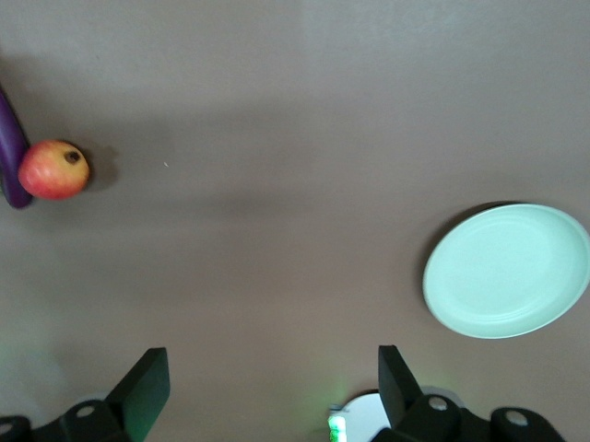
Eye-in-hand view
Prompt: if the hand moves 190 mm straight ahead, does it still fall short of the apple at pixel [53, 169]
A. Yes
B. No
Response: A.

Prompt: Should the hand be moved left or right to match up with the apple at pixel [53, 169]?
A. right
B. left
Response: B.

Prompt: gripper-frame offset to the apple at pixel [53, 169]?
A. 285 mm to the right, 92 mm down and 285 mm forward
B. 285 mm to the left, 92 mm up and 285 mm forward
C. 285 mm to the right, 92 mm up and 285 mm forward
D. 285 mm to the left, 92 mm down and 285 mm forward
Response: B.

